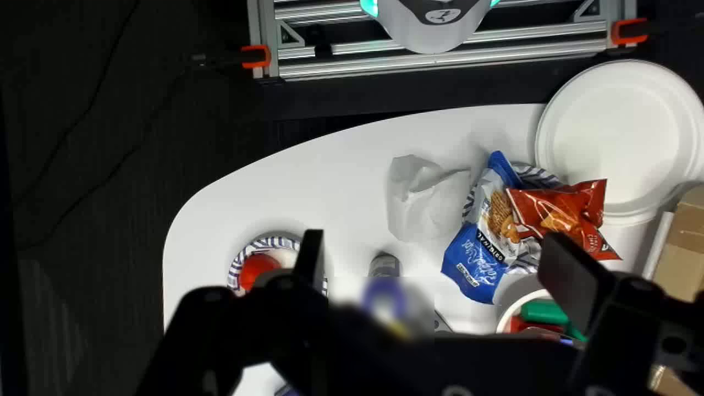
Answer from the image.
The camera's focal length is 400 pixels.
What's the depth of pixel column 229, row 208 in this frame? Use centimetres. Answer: 62.6 centimetres
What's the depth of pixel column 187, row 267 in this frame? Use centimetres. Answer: 64.4 centimetres
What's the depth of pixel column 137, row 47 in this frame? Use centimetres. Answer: 143.1 centimetres
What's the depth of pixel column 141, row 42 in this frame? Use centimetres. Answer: 142.8 centimetres
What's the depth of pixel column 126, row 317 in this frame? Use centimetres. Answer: 155.6 centimetres
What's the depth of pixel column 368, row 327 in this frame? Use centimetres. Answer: 8.9 centimetres
